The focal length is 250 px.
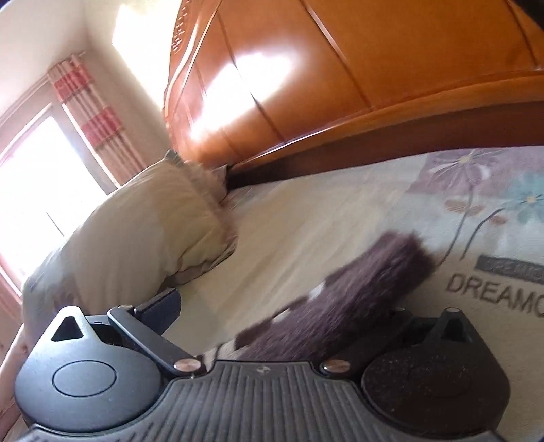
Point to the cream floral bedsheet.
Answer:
[323, 218]

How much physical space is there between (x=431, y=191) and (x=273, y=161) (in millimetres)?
457

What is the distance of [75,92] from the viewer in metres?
1.669

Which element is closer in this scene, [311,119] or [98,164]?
[311,119]

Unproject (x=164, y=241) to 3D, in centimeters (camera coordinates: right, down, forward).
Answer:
(-18.2, 1.5, 43.8)

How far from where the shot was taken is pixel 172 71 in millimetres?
884

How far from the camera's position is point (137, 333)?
0.070 meters

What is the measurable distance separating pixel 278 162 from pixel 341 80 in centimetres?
29.6

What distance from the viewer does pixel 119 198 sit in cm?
49.1

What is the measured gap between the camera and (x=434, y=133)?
0.243 m

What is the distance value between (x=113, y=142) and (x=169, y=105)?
1.181 metres

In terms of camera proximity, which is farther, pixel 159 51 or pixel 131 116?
pixel 131 116

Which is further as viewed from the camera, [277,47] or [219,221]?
[219,221]

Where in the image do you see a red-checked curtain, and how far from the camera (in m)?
(92, 112), 1.772 m

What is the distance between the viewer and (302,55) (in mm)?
326

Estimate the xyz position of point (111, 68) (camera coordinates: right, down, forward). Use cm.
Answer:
(-154.3, -166.6, 178.9)

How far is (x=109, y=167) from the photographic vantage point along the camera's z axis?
1921 millimetres

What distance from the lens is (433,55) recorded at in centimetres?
17.6

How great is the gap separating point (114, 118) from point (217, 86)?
1.910 m
